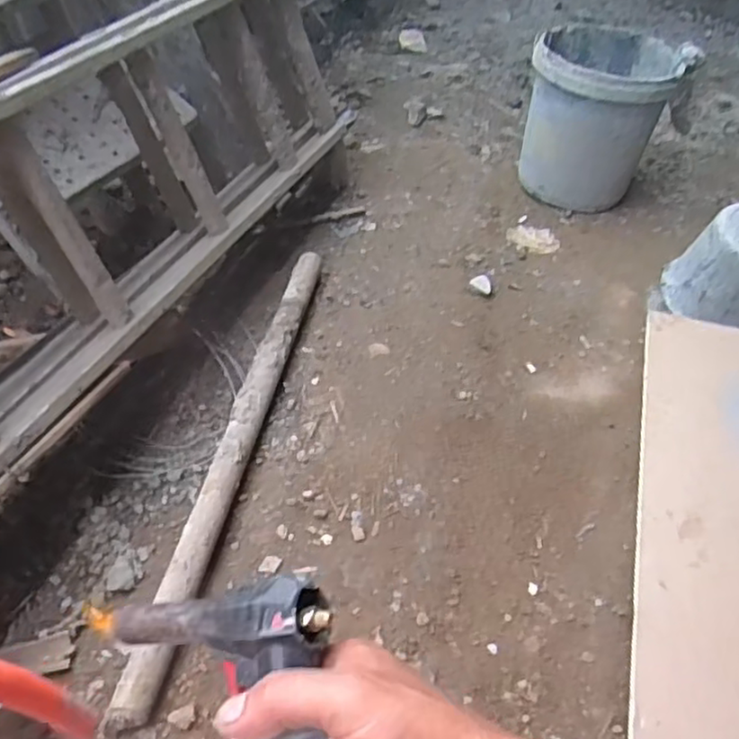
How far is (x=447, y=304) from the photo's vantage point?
130.8cm

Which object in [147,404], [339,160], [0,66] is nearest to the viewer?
[0,66]

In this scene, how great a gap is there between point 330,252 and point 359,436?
482mm

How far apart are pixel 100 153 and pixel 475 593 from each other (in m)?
0.972

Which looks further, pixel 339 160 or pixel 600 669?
pixel 339 160

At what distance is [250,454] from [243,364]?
0.646 ft

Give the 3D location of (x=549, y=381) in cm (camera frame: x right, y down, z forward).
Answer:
(30.9, 2.1, 116.6)

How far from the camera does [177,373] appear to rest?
1164 mm

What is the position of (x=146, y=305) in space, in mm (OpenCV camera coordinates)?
(-347, -100, 1059)

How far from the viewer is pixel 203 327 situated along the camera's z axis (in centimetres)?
121.3

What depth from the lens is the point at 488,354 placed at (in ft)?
3.954

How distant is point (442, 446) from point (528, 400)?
0.574 feet

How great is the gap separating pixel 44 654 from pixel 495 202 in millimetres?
1229

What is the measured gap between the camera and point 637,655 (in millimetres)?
648

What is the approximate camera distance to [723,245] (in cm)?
116.3

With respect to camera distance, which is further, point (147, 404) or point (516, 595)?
point (147, 404)

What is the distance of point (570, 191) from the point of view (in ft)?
4.842

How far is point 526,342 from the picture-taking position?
4.027ft

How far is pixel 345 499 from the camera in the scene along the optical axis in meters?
1.010

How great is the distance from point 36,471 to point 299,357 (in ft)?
1.489

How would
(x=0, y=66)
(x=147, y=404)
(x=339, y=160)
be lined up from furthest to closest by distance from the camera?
1. (x=339, y=160)
2. (x=147, y=404)
3. (x=0, y=66)

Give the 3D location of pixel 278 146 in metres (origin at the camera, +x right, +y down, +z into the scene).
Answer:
(-0.185, -0.452, 1.373)

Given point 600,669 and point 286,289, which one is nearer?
point 600,669
